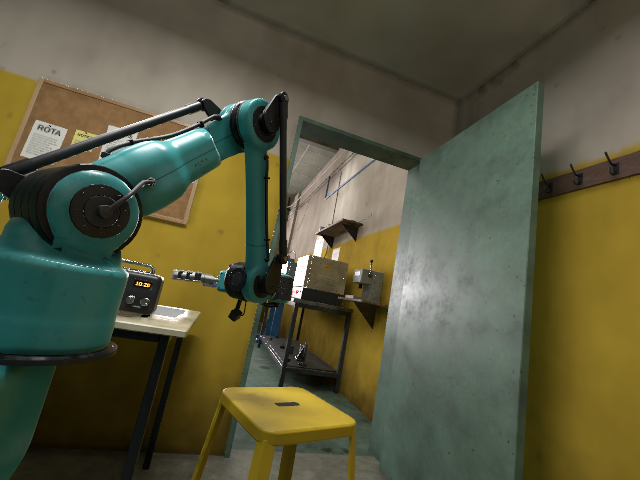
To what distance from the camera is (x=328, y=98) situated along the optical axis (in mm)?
2197

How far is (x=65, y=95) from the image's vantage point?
1699mm

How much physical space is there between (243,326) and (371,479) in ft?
3.701

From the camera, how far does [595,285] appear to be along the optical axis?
4.313 feet

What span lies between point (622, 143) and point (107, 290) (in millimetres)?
1898

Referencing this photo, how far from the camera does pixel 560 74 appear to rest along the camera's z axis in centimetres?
171.4

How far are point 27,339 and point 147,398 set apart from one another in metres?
0.830

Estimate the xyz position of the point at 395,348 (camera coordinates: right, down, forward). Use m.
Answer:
(0.491, 0.705, 2.023)

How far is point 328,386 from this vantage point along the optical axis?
3.549 m

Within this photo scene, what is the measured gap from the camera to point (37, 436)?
1.490m

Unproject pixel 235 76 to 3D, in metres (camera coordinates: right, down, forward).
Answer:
(-0.547, -1.058, 2.015)

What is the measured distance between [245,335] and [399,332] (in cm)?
97.4

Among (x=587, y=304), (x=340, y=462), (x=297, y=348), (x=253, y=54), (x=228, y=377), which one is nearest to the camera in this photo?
(x=587, y=304)

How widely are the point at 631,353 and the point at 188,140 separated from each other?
1.619 meters

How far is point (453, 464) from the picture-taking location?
4.470 feet

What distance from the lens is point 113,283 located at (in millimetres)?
377

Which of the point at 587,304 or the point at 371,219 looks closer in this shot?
the point at 587,304

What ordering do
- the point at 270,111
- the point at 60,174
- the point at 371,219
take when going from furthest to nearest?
the point at 371,219, the point at 270,111, the point at 60,174

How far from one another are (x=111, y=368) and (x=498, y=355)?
1.850 metres

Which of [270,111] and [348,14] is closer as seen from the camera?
[270,111]

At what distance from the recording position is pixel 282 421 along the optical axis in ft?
2.238

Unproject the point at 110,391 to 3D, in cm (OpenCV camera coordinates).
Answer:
(-107.5, 77.8, 159.9)

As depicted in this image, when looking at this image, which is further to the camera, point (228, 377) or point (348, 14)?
point (348, 14)
